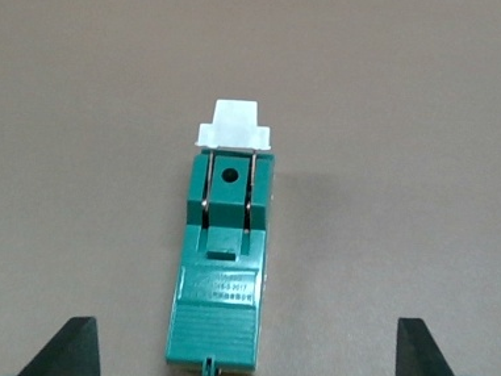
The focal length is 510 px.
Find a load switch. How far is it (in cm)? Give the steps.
Position in the image: (225, 260)
Edge pixels: (184, 236), (265, 245)
Size in pixels = √((265 − 184)² + (245 − 236)²) = 81 px
True size ≈ 4.2 cm
Depth = focal length × true size ÷ size in pixels = 510 × 4.2 ÷ 81 = 26.4 cm
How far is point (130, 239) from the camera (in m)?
0.29
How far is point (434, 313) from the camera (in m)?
0.28
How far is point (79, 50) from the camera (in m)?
0.36
